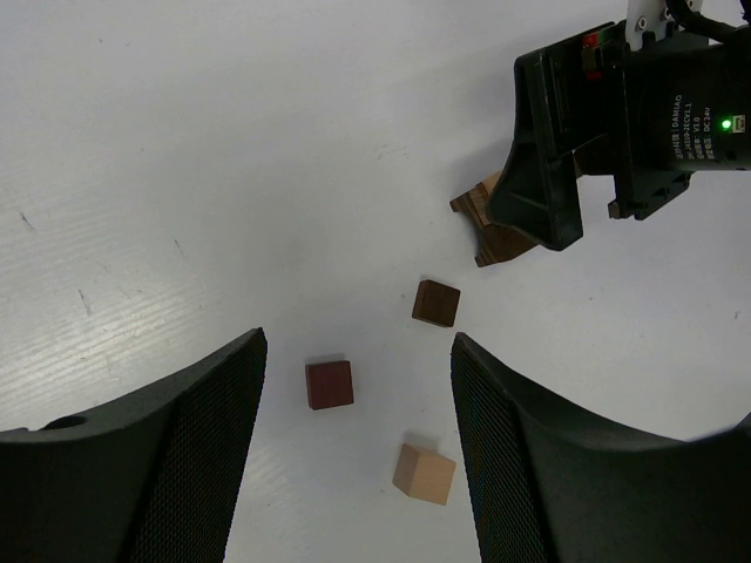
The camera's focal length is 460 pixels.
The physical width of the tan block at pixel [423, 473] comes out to 4.0 cm.
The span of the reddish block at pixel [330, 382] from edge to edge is 3.1 cm.
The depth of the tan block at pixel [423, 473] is 30.9 cm.
